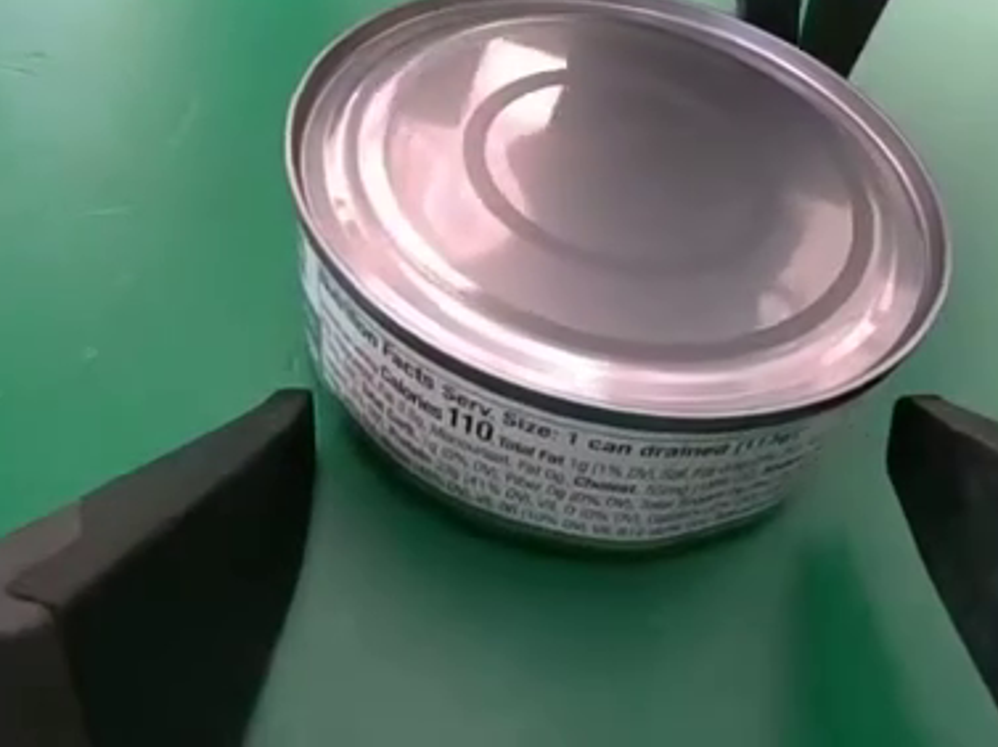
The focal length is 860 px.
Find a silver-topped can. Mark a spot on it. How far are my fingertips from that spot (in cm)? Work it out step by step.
Where the fingertips would meet: at (611, 432), depth ≈ 11.0 cm
Silver-topped can: at (626, 231), depth ≈ 10.2 cm
Forward = object depth - fingertip depth = 10.2 - 11.0 = -0.8 cm
Right of the fingertips ≈ 0.1 cm
Down from the fingertips ≈ -2.5 cm
Distance = √(forward² + right² + down²) = √((-0.8)² + 0.1² + (-2.5)²) = 2.6 cm
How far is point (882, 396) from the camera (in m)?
0.133
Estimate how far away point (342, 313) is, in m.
0.096
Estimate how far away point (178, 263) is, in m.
0.129
